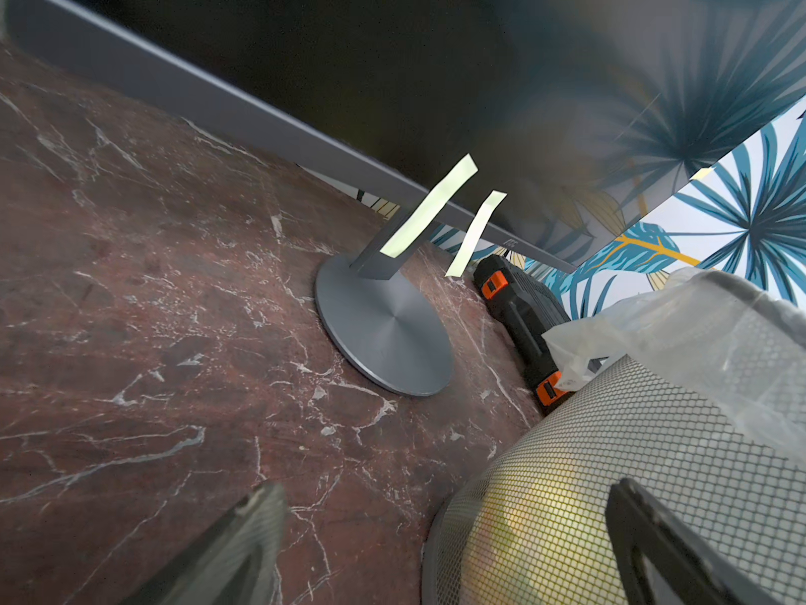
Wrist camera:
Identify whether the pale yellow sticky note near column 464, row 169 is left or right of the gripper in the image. right
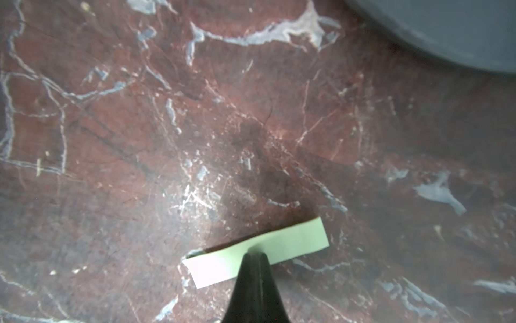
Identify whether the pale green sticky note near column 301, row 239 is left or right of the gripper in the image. right
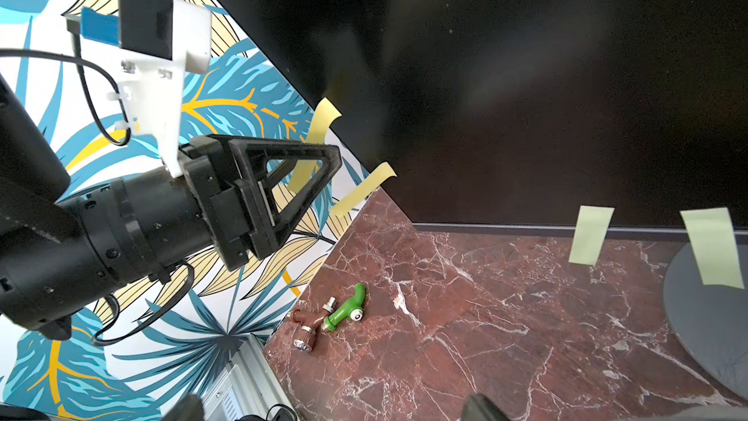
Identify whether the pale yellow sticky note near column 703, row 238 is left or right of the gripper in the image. right
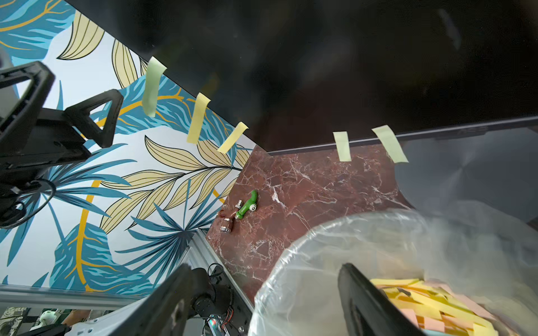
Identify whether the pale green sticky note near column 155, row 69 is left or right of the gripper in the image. left
